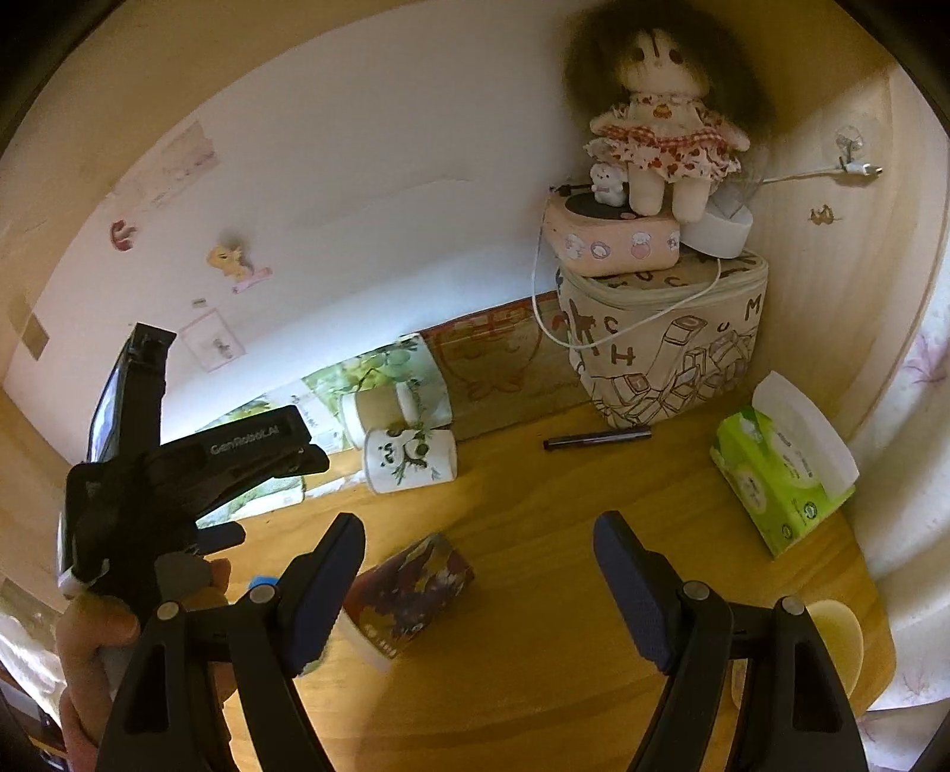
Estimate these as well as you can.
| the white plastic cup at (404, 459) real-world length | 9.1cm |
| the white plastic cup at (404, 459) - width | 5.8cm |
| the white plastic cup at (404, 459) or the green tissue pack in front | the green tissue pack |
